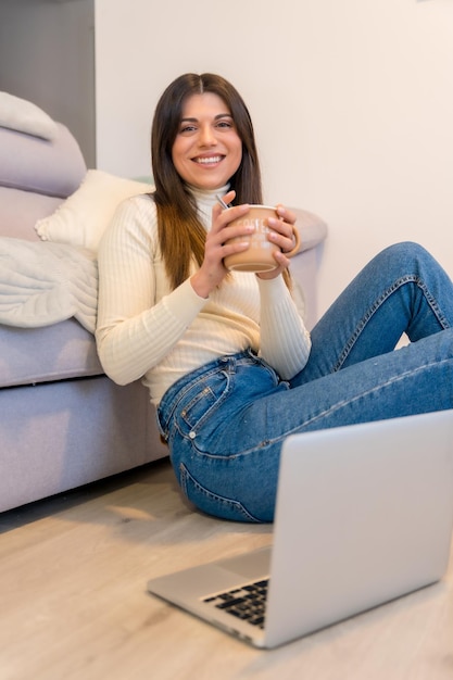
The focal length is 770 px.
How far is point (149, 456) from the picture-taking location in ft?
5.17

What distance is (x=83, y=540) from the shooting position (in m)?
1.20

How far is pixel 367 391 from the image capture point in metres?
1.12

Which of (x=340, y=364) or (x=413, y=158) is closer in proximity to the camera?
(x=340, y=364)

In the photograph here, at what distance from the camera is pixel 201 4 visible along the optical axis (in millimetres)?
2369

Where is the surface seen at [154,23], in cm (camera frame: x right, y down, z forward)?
(-23, -101, 246)

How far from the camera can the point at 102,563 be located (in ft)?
3.59

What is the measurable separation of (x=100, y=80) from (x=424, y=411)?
189 cm

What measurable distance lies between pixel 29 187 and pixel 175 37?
867mm

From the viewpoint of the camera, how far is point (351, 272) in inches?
87.9

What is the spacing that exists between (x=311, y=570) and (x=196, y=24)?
202cm

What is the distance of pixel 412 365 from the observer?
113 cm

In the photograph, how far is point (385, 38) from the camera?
211 cm

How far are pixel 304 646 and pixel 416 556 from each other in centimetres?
20

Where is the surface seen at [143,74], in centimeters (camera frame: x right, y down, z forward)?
(-27, -87, 251)

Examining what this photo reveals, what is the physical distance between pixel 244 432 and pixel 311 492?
401mm

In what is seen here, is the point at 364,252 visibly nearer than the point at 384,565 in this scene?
No

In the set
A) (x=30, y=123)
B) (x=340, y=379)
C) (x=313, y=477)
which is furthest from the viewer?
(x=30, y=123)

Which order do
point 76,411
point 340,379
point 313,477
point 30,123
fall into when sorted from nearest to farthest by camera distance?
point 313,477 < point 340,379 < point 76,411 < point 30,123

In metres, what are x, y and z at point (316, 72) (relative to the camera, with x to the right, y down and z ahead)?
(0.26, -0.77, 2.21)

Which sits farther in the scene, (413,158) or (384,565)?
(413,158)

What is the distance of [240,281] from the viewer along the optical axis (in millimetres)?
1361

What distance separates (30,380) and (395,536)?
2.13ft
